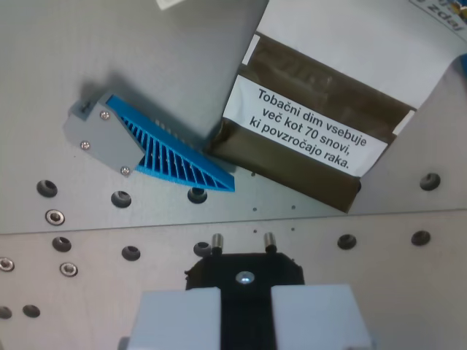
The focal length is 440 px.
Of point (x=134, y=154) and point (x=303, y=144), point (x=303, y=144) is lower.
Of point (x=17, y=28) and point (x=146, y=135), point (x=146, y=135) is higher.
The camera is thirty-six centimetres above the table.
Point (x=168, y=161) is three centimetres above the table.
